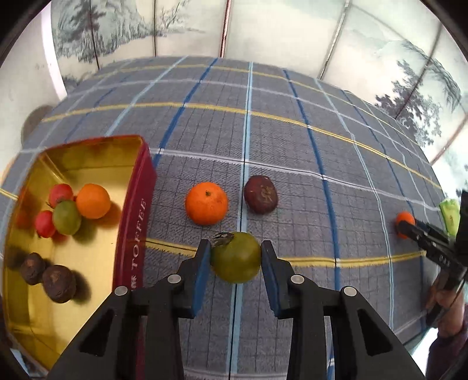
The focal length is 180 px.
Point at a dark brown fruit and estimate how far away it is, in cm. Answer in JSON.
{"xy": [260, 195], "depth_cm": 15.9}
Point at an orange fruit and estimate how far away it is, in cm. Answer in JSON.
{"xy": [93, 199], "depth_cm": 12.8}
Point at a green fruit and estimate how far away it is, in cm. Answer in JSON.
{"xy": [234, 260], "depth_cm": 10.8}
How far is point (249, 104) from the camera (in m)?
0.278
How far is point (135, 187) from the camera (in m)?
0.125
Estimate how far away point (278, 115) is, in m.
0.272
